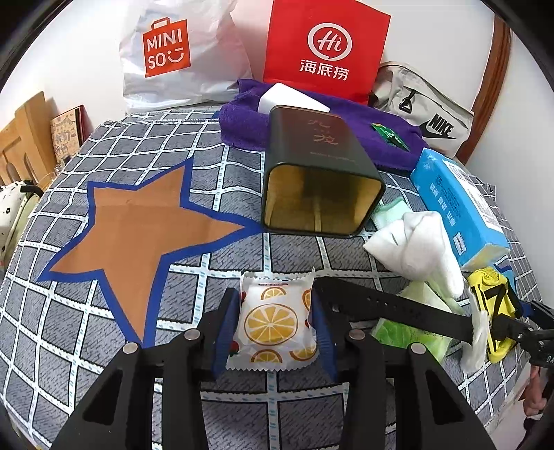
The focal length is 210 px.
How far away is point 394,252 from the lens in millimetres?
141

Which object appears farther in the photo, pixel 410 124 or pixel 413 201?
pixel 410 124

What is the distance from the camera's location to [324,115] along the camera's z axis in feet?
0.592

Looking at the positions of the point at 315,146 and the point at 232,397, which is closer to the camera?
the point at 232,397

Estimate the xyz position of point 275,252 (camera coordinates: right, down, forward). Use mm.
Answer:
(1, 8, 152)

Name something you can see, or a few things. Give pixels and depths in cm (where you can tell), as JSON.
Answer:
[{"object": "checked cloth", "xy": [104, 346]}, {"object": "wet-wipe packet", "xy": [274, 320], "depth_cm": 10.9}, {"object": "glove", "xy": [416, 246]}, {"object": "towel", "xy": [242, 125], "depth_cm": 20.5}, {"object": "tissue pack", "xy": [457, 204]}]

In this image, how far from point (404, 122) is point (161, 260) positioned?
1.650 feet

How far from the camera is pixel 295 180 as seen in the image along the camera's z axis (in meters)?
0.126

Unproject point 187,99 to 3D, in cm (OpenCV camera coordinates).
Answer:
(-15.1, -24.8, 29.0)

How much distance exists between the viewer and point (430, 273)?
11.9cm

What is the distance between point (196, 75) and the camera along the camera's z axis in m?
0.250

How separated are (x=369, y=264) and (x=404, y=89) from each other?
454 mm

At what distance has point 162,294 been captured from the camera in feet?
0.390

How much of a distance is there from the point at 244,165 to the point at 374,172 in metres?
0.130

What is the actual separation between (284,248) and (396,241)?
0.287ft

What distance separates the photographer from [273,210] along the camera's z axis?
0.486ft

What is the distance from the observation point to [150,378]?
0.194 feet

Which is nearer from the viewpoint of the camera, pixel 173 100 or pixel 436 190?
pixel 436 190
